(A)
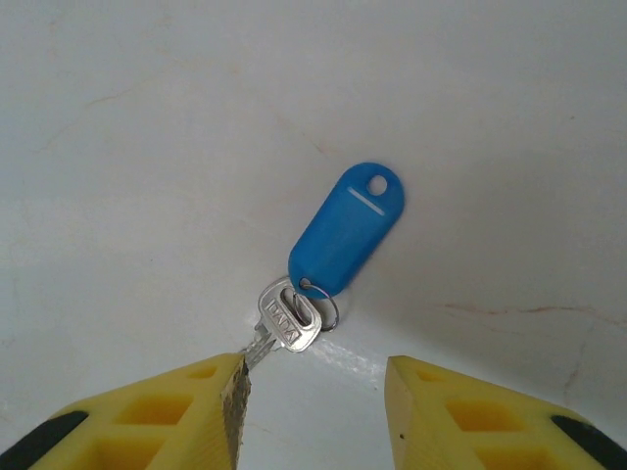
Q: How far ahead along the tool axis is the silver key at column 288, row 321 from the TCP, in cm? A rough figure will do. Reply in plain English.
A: Ignoring sideways offset, the silver key at column 288, row 321 is ahead of the fingertips along the tool axis by 4 centimeters.
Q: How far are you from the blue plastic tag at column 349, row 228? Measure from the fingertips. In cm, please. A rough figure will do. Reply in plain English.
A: Right now, the blue plastic tag at column 349, row 228 is 5 centimeters from the gripper tips.
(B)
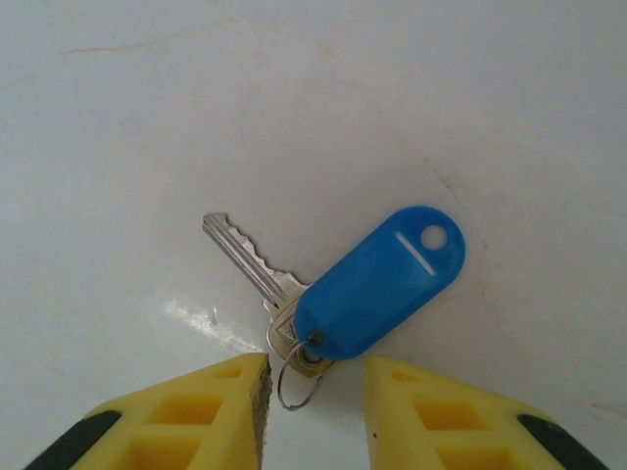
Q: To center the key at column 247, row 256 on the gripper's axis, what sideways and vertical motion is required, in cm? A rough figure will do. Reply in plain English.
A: Centering the claw on the key at column 247, row 256 means moving it 2 centimeters left and 2 centimeters up.
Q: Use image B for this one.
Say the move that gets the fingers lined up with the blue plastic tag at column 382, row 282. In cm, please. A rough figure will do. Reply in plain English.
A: Aligning the claw with the blue plastic tag at column 382, row 282 in the gripper frame takes 2 centimeters right and 2 centimeters up.
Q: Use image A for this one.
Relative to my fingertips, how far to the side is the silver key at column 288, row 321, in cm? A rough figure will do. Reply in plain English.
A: Taken left-right from the claw, the silver key at column 288, row 321 is located 1 centimeter left.
